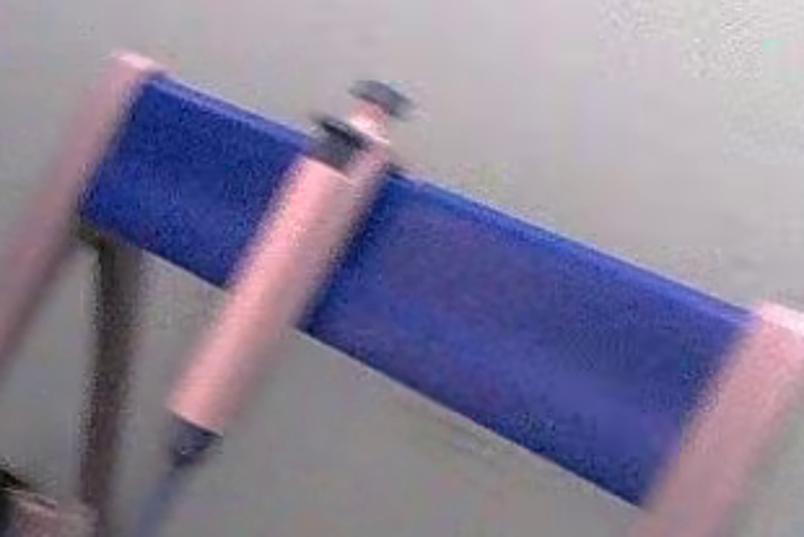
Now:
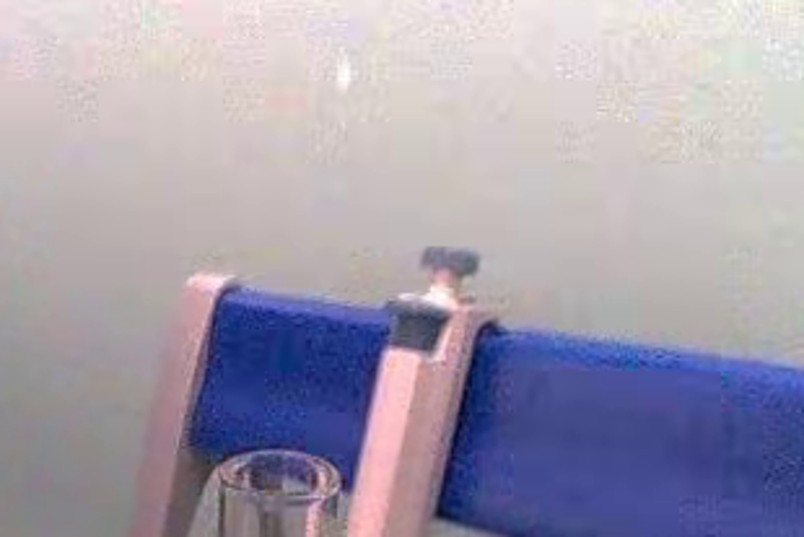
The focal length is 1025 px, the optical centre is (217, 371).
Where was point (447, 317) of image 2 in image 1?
[367, 145]
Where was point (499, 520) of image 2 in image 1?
[354, 342]
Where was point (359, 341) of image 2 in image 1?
[269, 151]
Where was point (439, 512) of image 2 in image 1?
[303, 324]
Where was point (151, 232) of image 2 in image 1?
[70, 9]
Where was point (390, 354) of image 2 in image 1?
[305, 163]
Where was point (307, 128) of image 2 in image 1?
out of view
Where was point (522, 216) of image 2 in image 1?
[433, 95]
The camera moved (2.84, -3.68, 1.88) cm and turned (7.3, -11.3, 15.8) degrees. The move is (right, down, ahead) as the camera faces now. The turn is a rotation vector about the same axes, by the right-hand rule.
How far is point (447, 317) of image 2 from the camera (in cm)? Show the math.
In image 1: (367, 145)
Lens distortion: small
Without the rotation = (367, 145) rotated by (-7.3, 11.3, -15.8) degrees = (522, 210)
Parallax in y = 210 - 317 = -107 px
Pixels from centre = 210 - 371 = -161 px
Depth = (focal length * move down - pixels from centre * move ahead) / parallax = (1025 * (-3.68) - (-161) * 1.88) / (-107) = (-3772 - (-302.68)) / (-107) = -3469.32 / (-107) = 32.4 cm
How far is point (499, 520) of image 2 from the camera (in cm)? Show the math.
In image 1: (354, 342)
Lens distortion: small
Without the rotation = (354, 342) rotated by (-7.3, 11.3, -15.8) degrees = (571, 406)
Parallax in y = 406 - 520 = -114 px
Pixels from centre = 406 - 371 = 35 px
Depth = (focal length * move down - pixels from centre * move ahead) / parallax = (1025 * (-3.68) - 35 * 1.88) / (-114) = (-3772 - 65.8) / (-114) = -3837.8 / (-114) = 33.7 cm
